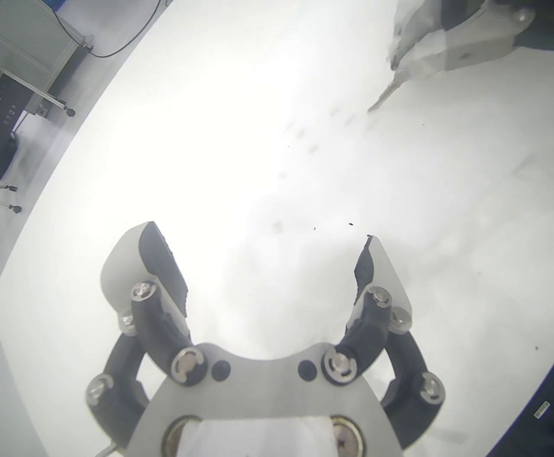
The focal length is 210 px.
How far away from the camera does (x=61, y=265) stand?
271 mm

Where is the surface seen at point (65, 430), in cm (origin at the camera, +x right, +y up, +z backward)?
(-25.8, -25.6, -22.1)

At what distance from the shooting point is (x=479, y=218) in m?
0.138

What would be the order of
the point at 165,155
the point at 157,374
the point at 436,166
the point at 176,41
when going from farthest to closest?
the point at 176,41 → the point at 165,155 → the point at 157,374 → the point at 436,166

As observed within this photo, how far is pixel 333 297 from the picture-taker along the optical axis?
15.8cm

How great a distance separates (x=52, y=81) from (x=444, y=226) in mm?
3296

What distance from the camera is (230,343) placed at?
176 mm

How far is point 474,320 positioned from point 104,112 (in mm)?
493

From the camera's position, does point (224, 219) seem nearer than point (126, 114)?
Yes

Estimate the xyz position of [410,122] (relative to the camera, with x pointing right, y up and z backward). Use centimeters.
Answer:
(11.6, 8.7, -16.4)

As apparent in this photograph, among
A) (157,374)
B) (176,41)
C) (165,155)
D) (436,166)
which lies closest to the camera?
(436,166)

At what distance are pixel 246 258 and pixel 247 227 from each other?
2.8cm

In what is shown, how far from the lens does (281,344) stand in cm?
16.3

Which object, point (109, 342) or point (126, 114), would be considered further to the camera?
point (126, 114)

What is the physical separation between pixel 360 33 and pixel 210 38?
0.191 metres

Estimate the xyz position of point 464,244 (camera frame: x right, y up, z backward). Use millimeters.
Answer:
(137, -11, -138)

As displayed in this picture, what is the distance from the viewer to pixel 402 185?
157mm

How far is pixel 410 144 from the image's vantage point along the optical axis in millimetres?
160

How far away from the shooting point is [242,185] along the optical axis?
7.94 inches

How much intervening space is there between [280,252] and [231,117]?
157mm

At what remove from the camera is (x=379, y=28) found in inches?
7.43

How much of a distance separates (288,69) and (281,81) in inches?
0.62

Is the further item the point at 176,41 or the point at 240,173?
the point at 176,41
